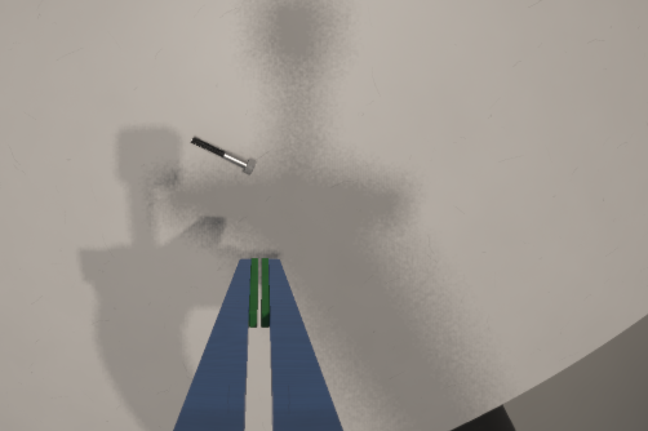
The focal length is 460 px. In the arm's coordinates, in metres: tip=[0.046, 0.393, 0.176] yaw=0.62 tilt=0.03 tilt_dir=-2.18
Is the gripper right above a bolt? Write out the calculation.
Bolt: pixel (226, 155)
Spot straight below the gripper: (265, 164)
Offset right in the image ~ -0.021 m
Offset up in the image ~ 0.007 m
Image right, in the arm's axes = (cos(yaw), sin(yaw)) = (cos(0.62), sin(0.62)) = (0.814, 0.581)
Image up, in the arm's axes = (-sin(yaw), cos(yaw)) = (-0.581, 0.814)
Move = offset right * image right + offset up * image up = -0.021 * (0.814, 0.581) + 0.007 * (-0.581, 0.814) = (-0.021, -0.007) m
New position = tip + move = (0.046, 0.393) + (-0.021, -0.007) = (0.025, 0.386) m
Length of the move = sqrt((-0.021)**2 + (-0.007)**2) = 0.022 m
Lined up (within 0.02 m)? 0.022 >= 0.02, so no
